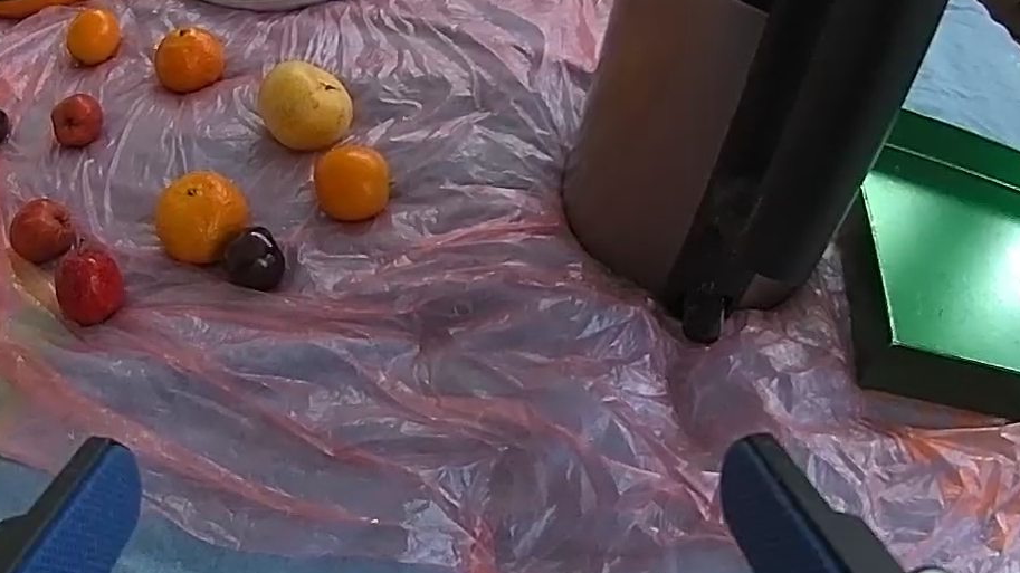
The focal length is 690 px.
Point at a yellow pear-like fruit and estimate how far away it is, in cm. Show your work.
Position in the image: (305, 107)
Edges: (258, 105), (351, 105)
Apparent span = 351 - 258 = 93 px
True span ≈ 5.1 cm
Depth = focal length × true span / apparent span = 690 × 5.1 / 93 = 37.8 cm
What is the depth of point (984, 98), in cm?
46.7
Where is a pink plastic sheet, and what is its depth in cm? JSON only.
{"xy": [448, 390], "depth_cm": 27.0}
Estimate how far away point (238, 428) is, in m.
0.256
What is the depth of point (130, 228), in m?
0.330
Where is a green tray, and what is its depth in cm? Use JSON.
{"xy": [1007, 289], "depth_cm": 31.5}
